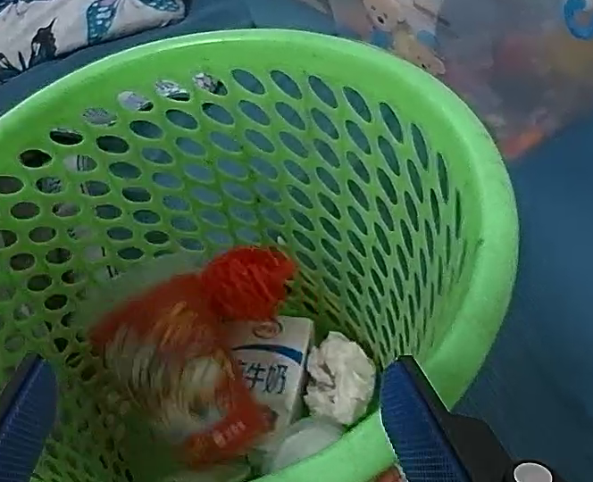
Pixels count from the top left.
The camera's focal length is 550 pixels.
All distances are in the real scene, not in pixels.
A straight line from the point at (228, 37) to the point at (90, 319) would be 0.198 metres long.
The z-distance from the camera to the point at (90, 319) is 0.340 metres.
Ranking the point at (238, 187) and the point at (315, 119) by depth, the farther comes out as the point at (238, 187).
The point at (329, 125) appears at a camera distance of 0.298 metres.
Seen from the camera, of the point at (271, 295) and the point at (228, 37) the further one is the point at (271, 295).
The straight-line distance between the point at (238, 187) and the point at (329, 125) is 0.087 metres.
